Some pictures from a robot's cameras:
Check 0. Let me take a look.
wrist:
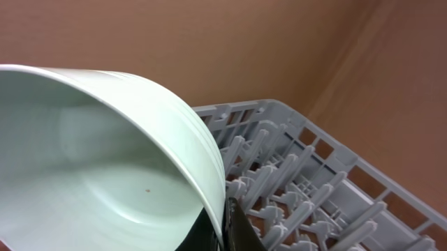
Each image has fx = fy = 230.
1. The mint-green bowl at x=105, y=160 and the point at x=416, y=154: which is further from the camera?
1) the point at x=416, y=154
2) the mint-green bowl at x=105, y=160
1) the point at x=416, y=154
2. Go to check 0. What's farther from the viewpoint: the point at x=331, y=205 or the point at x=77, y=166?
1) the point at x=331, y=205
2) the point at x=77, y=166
1) the point at x=331, y=205
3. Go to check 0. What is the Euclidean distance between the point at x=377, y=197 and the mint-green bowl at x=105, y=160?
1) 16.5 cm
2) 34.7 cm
2) 34.7 cm
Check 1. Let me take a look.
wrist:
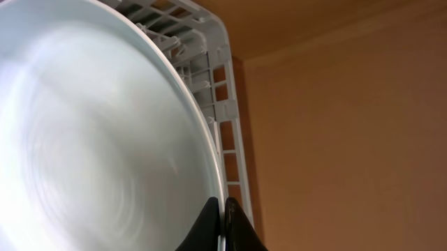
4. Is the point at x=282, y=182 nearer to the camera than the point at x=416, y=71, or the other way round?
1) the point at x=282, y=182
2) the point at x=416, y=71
2) the point at x=416, y=71
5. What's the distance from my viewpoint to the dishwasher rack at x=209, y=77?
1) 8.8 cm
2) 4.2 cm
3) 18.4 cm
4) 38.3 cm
4) 38.3 cm
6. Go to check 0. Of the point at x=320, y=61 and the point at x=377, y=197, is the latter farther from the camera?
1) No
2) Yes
1) No
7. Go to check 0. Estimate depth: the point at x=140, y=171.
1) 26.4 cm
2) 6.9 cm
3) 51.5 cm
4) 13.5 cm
4) 13.5 cm
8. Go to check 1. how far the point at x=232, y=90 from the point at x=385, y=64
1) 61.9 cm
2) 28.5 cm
2) 28.5 cm
